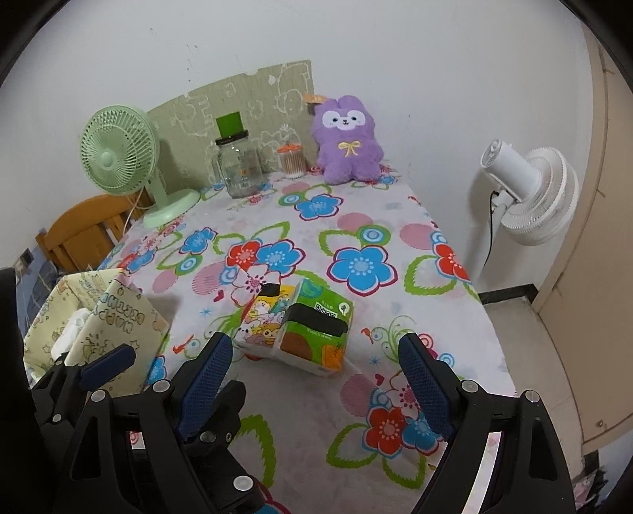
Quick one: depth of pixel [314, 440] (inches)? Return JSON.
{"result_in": 6.0}
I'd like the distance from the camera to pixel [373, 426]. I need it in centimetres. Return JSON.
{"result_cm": 15.3}
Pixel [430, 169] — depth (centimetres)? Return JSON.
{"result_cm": 57.9}
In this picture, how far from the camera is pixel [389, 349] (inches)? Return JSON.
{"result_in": 7.9}
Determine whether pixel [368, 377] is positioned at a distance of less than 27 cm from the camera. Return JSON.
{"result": true}
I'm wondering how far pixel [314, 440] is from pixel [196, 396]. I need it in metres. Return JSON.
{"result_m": 0.122}
